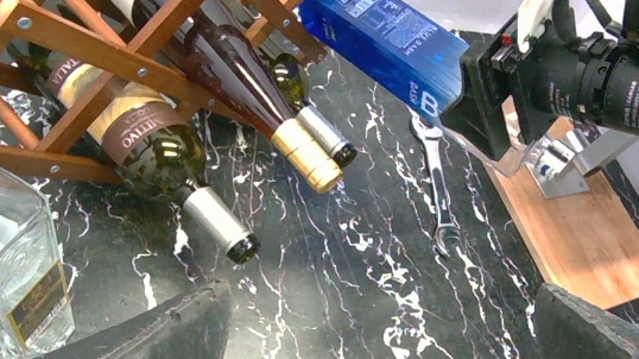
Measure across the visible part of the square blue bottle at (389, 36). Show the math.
True size: about 7.4 cm
Endpoints: (365, 71), (412, 7)
Apparent size = sqrt((412 - 365)^2 + (71 - 7)^2) = 79 px
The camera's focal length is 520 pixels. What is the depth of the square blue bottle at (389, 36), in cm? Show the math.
Distance from the camera = focal length * true size / apparent size = 520 * 7.4 / 79 = 48.7 cm
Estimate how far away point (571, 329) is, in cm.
11.9
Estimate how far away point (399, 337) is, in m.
0.544
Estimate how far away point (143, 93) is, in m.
0.429
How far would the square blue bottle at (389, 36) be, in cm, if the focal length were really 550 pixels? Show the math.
Distance from the camera = focal length * true size / apparent size = 550 * 7.4 / 79 = 51.5 cm
